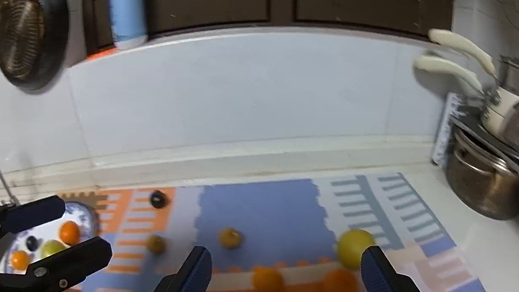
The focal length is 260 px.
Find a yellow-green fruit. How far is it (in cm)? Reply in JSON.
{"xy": [354, 241], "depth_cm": 28.5}
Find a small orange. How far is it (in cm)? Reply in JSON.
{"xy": [340, 289], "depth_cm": 24.6}
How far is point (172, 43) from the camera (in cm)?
33.1
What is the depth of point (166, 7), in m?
0.346
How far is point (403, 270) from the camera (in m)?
0.293
